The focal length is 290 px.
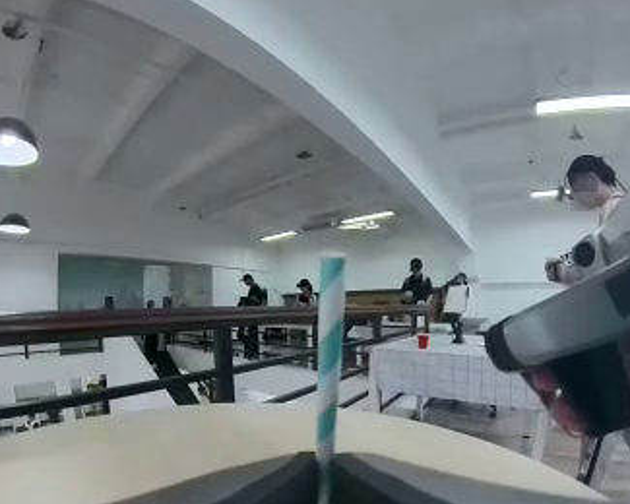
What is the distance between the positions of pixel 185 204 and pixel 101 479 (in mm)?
7064

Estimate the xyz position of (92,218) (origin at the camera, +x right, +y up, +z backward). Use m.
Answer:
(-4.364, 0.845, -5.117)

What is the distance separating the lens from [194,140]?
440.3 centimetres

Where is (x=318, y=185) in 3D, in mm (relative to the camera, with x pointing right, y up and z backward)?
(72, 1324, -5842)

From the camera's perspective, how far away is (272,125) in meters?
4.126

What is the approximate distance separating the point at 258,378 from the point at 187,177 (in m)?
3.990

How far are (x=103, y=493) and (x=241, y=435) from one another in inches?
10.55

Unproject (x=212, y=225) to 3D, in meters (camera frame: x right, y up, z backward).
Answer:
(-2.503, 0.690, -7.096)

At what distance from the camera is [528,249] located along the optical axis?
17.328 feet

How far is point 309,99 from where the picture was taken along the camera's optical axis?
162.0 cm

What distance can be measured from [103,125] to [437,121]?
4651 millimetres

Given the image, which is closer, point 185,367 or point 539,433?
point 539,433

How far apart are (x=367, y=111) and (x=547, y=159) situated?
4.169 metres

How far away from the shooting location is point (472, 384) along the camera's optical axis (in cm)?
118.0

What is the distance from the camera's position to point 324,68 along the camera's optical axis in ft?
5.507

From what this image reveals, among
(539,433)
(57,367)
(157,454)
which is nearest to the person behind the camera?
(157,454)

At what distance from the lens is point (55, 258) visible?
15.215 ft

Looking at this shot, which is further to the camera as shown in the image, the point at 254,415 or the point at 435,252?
the point at 435,252

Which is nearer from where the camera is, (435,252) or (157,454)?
(157,454)

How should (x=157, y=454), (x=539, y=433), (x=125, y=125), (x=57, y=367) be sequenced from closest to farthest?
(x=157, y=454)
(x=539, y=433)
(x=125, y=125)
(x=57, y=367)

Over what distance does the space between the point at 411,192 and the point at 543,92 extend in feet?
7.587

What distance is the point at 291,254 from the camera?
711.0 cm

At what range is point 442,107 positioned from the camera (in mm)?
3639
